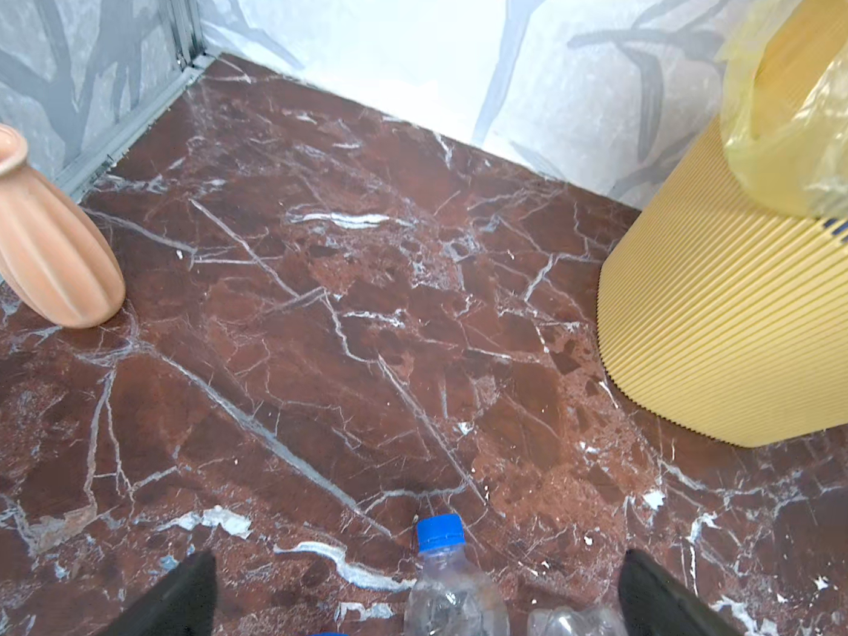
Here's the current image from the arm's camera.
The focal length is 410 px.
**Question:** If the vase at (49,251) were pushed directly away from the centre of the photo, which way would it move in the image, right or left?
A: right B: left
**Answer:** B

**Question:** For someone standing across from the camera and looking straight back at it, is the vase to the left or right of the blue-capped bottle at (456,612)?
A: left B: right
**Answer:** B

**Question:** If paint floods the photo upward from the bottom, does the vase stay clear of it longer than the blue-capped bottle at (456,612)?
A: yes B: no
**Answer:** A

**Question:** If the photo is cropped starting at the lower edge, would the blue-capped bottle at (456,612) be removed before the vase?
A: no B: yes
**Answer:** B

